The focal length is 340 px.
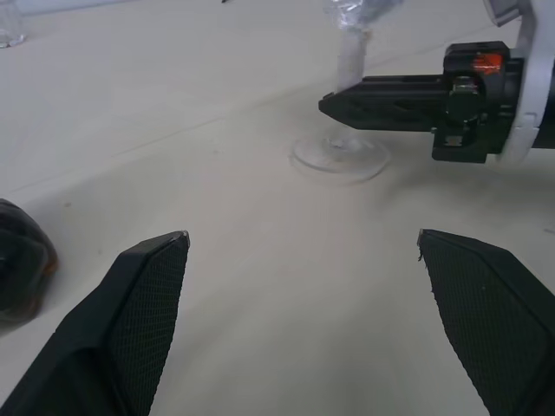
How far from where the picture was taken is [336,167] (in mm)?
231

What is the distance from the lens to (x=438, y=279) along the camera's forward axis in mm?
92

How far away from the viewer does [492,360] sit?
6.9 centimetres

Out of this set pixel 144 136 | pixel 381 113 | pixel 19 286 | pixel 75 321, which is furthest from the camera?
pixel 144 136

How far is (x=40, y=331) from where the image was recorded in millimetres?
149

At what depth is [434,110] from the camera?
17.6 centimetres

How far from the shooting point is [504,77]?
0.16 meters

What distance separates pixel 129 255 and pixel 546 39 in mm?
185

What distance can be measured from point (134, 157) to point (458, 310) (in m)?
0.22

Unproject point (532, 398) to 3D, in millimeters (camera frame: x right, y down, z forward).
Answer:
(45, 33, 59)

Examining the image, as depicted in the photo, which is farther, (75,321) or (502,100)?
(502,100)

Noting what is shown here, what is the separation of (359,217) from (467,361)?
125mm

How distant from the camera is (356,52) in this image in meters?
0.18

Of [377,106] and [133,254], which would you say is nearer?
[133,254]

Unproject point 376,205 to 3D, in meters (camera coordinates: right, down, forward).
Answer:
(0.060, -0.002, 0.205)

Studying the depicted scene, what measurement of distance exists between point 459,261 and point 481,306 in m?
0.01

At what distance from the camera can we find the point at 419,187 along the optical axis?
0.21m

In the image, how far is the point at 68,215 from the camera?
199 mm

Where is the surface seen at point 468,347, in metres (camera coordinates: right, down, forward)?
(0.044, 0.031, 0.077)

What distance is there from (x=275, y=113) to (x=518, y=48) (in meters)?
0.17

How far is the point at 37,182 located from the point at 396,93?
0.745 feet

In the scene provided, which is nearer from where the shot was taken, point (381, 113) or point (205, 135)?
point (381, 113)

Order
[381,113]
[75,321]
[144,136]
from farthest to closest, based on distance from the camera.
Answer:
[144,136] → [381,113] → [75,321]
